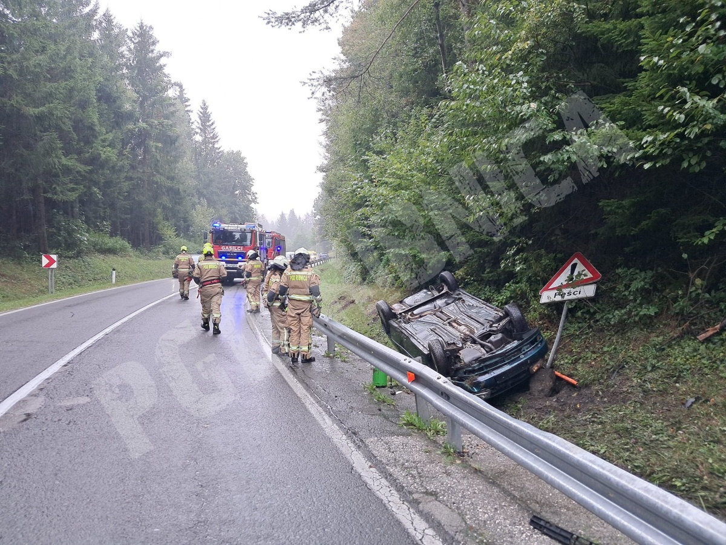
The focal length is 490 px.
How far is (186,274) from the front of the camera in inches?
658

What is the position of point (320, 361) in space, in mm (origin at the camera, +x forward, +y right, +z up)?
(8266, -718, -1491)

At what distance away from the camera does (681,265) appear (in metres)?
6.06

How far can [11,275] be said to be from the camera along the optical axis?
2180 centimetres

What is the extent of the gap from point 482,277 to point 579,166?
364 cm

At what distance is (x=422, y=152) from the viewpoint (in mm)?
10906

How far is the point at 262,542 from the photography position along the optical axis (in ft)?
9.78

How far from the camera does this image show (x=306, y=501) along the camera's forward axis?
3.47 m

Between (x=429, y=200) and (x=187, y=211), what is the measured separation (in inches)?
1826

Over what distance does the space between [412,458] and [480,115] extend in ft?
16.4

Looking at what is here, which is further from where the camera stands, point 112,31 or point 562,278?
point 112,31

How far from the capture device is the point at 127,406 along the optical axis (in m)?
5.55

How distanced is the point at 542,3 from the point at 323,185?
894 inches

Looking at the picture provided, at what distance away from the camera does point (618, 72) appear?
6.39 m

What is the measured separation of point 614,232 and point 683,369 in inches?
84.4

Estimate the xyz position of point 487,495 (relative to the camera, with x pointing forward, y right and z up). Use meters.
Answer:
(3.48, 0.89, -1.58)

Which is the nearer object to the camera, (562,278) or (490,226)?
(562,278)

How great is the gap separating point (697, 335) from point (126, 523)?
570cm

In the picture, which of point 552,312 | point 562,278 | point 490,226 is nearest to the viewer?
point 562,278

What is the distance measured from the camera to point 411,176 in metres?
10.8

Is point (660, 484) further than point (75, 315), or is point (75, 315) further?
point (75, 315)

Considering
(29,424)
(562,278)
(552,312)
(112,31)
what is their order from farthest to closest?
1. (112,31)
2. (552,312)
3. (562,278)
4. (29,424)

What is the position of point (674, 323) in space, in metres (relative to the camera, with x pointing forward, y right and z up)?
(5.70, 3.61, -0.59)
